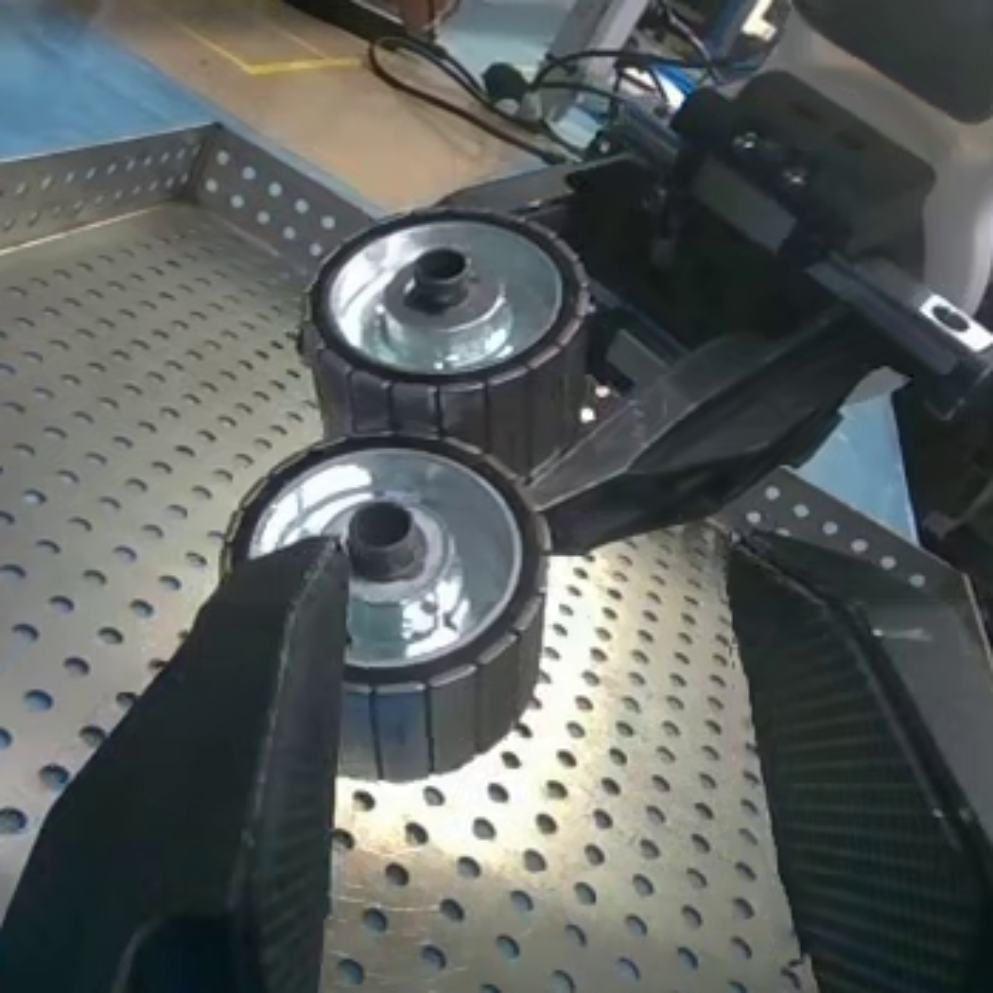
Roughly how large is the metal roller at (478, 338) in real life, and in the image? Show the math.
Actual size ≈ 3.8 cm
Edge pixels: (309, 303), (587, 361)
Size in the image = √((587 - 309)² + (361 - 303)²) = 284 px
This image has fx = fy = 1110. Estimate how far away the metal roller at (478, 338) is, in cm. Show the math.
Distance from the camera = focal length × actual size / size in the image = 1110 × 3.8 / 284 = 14.9 cm
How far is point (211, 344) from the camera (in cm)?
40.8
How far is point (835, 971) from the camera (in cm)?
7.9
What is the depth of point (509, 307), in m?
0.15
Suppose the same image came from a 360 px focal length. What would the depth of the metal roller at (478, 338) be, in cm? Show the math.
Distance from the camera = focal length × actual size / size in the image = 360 × 3.8 / 284 = 4.8 cm
